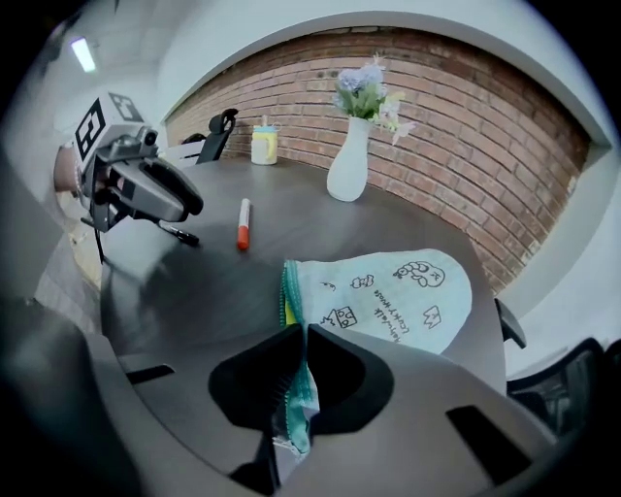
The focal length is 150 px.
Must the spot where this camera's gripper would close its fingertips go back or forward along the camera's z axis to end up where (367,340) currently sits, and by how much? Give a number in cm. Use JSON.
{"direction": "back", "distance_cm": 3.0}

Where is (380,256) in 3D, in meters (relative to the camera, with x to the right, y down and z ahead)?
(0.082, 0.006, 0.153)

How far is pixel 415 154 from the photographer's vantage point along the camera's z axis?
1.313 feet

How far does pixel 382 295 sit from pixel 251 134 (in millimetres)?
1135

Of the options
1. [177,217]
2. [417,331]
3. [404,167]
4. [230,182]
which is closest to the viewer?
[417,331]

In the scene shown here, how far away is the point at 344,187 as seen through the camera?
1.137ft

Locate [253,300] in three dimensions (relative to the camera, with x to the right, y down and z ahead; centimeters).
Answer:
(-5.7, 5.3, 14.8)

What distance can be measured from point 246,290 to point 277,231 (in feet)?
0.38

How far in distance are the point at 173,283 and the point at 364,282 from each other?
0.22 metres

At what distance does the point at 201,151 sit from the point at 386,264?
134.9 cm

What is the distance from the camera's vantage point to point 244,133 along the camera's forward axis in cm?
81.5

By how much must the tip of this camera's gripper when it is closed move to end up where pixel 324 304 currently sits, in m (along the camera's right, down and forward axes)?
(0.023, -0.005, 0.022)

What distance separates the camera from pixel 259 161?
57.6 centimetres

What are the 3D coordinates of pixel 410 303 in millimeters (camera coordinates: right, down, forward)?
(99, 49, 118)

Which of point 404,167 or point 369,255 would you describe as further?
point 404,167

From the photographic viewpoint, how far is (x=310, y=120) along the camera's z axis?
55.6 cm

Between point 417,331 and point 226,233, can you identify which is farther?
point 226,233

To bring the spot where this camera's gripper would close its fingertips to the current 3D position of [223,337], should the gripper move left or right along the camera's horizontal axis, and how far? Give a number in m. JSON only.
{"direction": "left", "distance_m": 0.071}

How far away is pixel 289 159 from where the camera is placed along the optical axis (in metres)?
0.72

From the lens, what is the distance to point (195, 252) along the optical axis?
0.598 ft

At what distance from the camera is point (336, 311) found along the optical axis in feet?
0.42

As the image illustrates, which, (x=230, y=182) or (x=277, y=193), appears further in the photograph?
(x=230, y=182)

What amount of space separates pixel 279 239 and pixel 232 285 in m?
0.10

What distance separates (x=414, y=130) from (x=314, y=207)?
48.8 centimetres

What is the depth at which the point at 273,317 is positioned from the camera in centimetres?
13.8

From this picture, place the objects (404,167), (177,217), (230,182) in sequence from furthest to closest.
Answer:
(404,167) > (230,182) > (177,217)

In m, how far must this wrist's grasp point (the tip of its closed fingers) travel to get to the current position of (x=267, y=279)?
0.08
